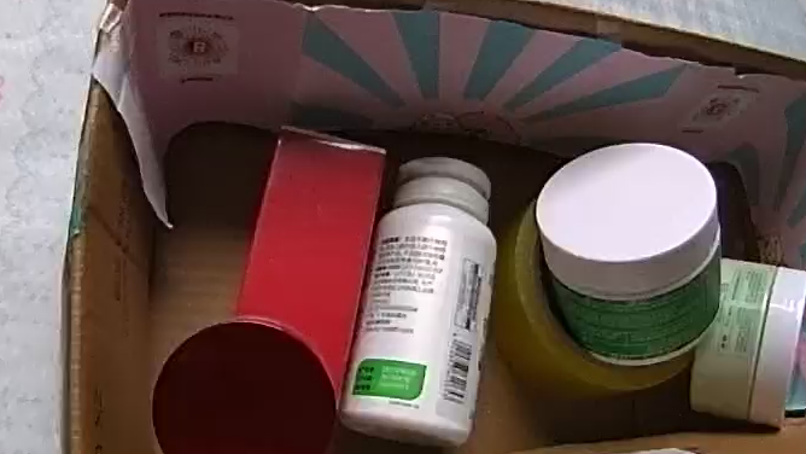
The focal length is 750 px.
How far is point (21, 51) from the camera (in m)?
0.311
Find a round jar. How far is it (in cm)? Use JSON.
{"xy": [626, 222], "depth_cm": 24.1}
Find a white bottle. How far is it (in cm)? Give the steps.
Pixel: (432, 266)
Opposite edges: (365, 289), (489, 310)
Span in pixels = √((489 − 365)² + (310 − 289)²) = 126 px
Real span ≈ 4.6 cm
Depth = focal length × real span ÷ span in pixels = 750 × 4.6 ÷ 126 = 27.4 cm
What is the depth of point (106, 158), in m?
0.216
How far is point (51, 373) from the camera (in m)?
0.272
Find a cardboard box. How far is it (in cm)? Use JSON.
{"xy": [124, 266], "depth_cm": 23.9}
